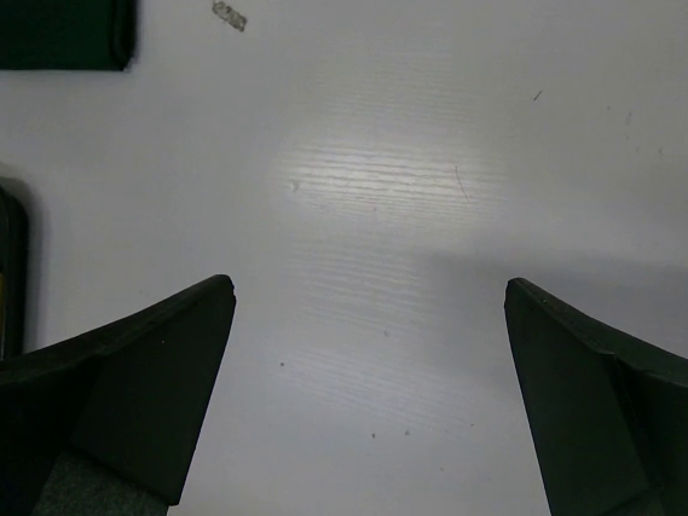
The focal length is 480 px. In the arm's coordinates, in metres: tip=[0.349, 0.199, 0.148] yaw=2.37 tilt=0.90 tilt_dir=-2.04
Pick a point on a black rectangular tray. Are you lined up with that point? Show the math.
Black rectangular tray: at (7, 221)
Where the gripper would land, going straight down: (455, 255)
Offset right in the picture ≈ -0.339 m
Offset up in the picture ≈ 0.016 m
Picture right, in the arm's axes = (cos(yaw), sin(yaw)) = (cos(2.37), sin(2.37)) = (-0.717, 0.697)
Picture up, in the arm's axes = (-sin(yaw), cos(yaw)) = (-0.697, -0.717)
Move = offset right * picture right + offset up * picture up = -0.339 * (-0.717, 0.697) + 0.016 * (-0.697, -0.717) = (0.232, -0.248) m
New position = tip + move = (0.349, 0.199) + (0.232, -0.248) = (0.581, -0.049) m
Distance to move = sqrt(0.232^2 + (-0.248)^2) = 0.340 m
Lined up (within 0.02 m)? 0.340 >= 0.02, so no
